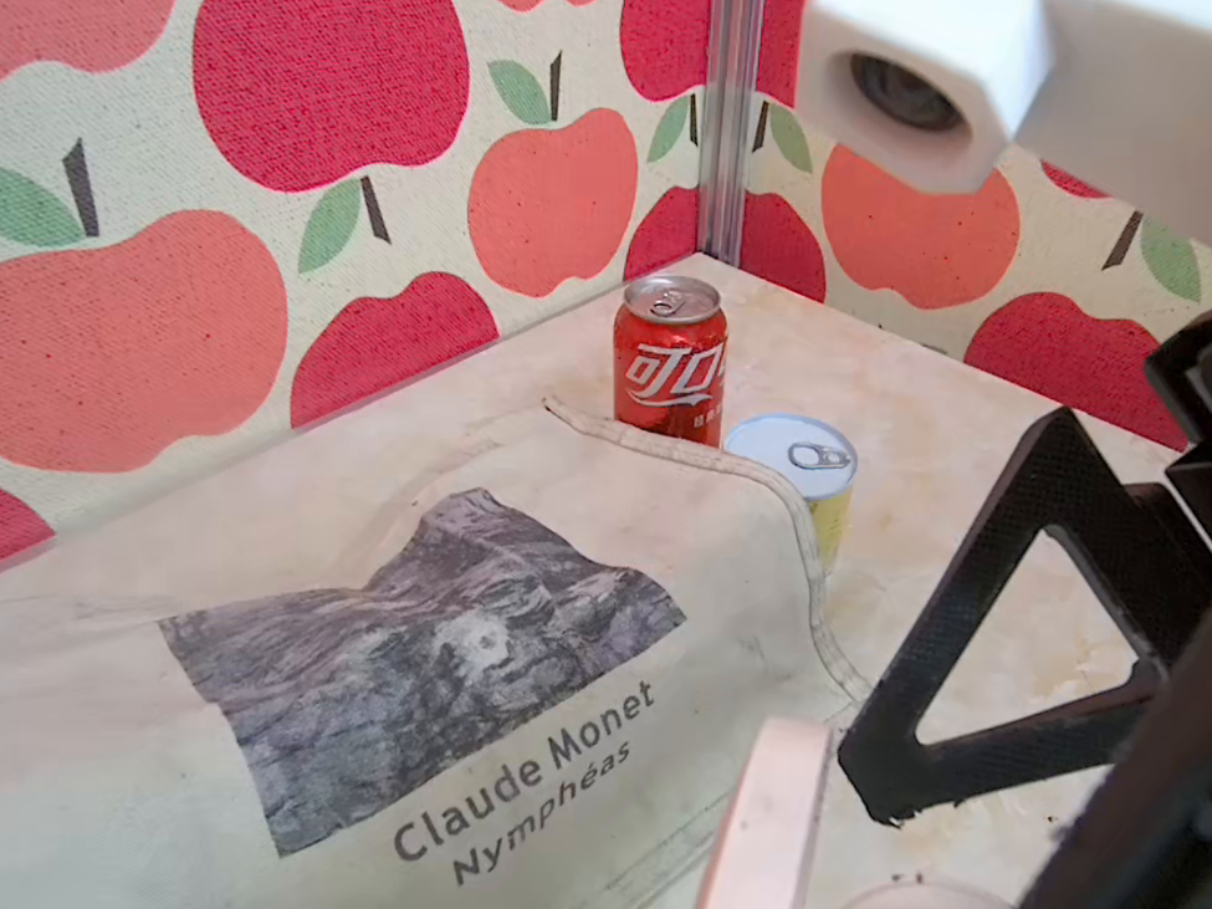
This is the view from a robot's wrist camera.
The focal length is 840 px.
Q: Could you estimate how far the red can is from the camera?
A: 45.3 cm
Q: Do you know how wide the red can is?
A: 6.2 cm
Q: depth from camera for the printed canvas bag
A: 24.9 cm
